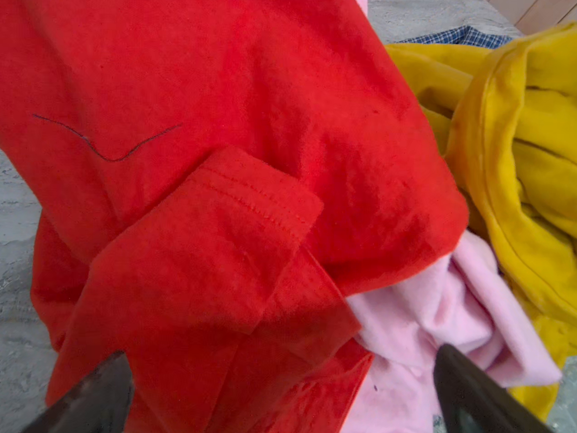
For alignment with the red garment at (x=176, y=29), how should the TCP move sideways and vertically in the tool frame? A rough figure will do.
5 centimetres to the left, 9 centimetres up

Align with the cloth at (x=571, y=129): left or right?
right

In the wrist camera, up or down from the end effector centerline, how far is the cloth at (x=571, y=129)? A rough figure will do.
4 centimetres up

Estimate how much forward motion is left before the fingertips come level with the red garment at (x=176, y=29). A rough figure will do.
around 9 centimetres

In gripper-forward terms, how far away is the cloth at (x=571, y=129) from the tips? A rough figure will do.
around 8 centimetres

